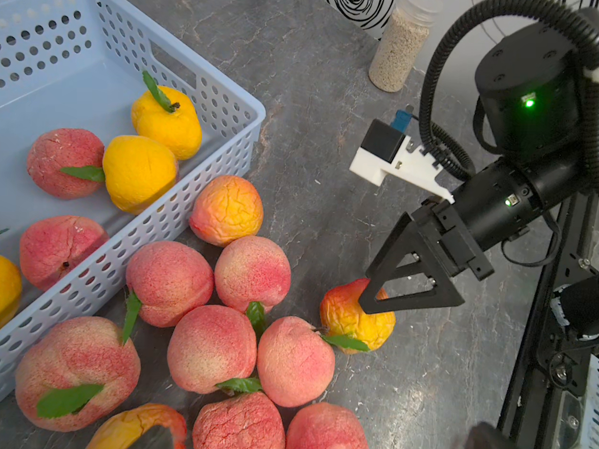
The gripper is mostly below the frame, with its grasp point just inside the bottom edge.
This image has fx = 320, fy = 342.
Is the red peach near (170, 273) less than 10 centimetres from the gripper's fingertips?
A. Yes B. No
B

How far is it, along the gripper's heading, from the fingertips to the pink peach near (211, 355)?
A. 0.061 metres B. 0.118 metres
B

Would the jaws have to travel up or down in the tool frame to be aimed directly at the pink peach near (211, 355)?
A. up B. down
B

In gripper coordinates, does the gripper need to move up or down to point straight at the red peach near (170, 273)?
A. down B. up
A

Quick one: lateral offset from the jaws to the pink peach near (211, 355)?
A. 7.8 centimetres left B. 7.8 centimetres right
A

